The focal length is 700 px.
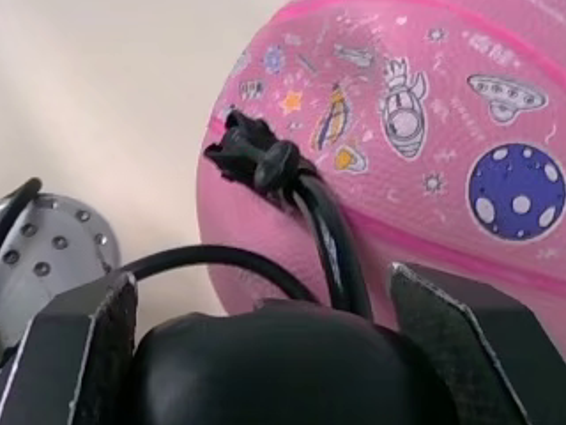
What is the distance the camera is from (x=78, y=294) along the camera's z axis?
0.08 metres

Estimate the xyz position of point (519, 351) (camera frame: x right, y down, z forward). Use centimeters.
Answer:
(2.3, 1.4, 7.1)

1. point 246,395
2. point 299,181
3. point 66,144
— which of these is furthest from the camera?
point 66,144

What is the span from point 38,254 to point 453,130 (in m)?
0.14

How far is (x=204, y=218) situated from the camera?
257 millimetres

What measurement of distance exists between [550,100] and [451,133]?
0.099 feet

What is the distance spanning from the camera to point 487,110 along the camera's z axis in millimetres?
209

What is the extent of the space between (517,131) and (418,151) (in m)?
0.03

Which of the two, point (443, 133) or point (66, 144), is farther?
point (66, 144)

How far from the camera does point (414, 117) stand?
20.9 cm

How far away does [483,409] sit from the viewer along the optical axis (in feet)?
0.23

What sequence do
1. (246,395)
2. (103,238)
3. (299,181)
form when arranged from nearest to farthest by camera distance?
(246,395) < (299,181) < (103,238)

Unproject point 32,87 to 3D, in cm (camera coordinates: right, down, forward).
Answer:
(-18.7, -9.3, 50.1)

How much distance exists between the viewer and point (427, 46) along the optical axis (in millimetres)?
218

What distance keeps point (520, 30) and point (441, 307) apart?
162 millimetres

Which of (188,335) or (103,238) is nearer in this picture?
(188,335)

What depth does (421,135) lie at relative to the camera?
20.8 cm

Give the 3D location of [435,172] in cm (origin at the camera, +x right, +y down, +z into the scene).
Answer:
(4.3, -1.1, 20.6)

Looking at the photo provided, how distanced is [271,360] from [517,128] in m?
0.15

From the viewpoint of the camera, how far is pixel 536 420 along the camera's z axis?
6.4 centimetres

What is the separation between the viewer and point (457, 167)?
0.21 m

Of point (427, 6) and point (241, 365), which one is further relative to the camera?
point (427, 6)
